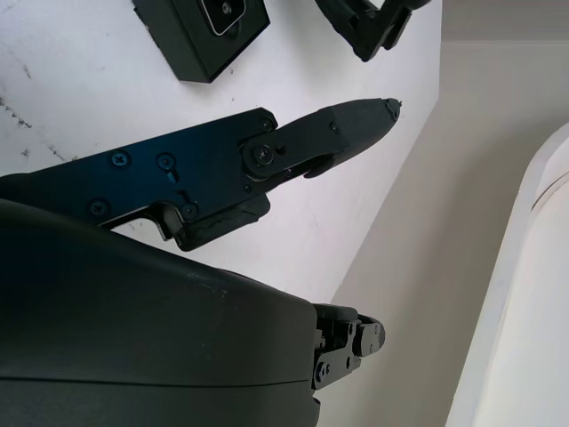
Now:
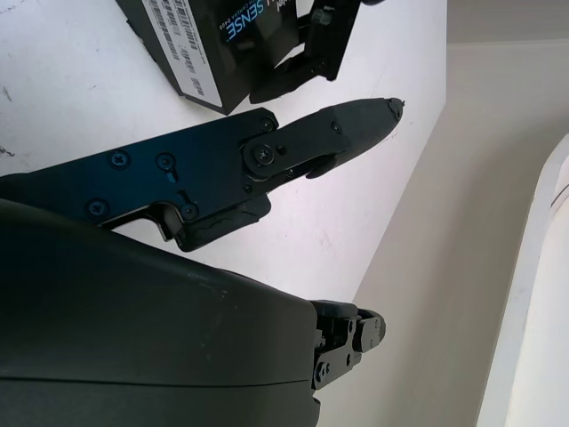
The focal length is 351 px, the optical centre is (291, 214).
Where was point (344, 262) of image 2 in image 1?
[332, 249]
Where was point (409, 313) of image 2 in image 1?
[394, 302]
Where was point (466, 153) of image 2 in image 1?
[456, 150]
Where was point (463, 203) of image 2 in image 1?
[451, 198]
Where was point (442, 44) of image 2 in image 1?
[436, 43]
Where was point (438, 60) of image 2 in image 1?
[432, 58]
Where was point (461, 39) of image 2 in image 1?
[458, 38]
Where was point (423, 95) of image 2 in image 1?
[416, 91]
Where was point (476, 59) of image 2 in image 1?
[472, 58]
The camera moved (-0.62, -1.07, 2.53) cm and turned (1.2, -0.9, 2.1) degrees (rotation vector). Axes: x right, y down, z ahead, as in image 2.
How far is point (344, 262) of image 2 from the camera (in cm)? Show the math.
Same point in image 1: (332, 249)
Lens distortion: small
With the camera's turn undone = (332, 249) rotated by (-1.2, 0.9, -2.1) degrees = (339, 255)
Parallax in y = 255 − 262 = -7 px, too small to triangulate
Estimated depth ≈ 63.2 cm
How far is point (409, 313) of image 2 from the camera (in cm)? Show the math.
Same point in image 1: (394, 302)
Lens distortion: small
With the camera's turn undone = (394, 302) rotated by (-1.2, 0.9, -2.1) degrees = (404, 306)
Parallax in y = 306 − 313 = -7 px, too small to triangulate
Estimated depth ≈ 91.0 cm
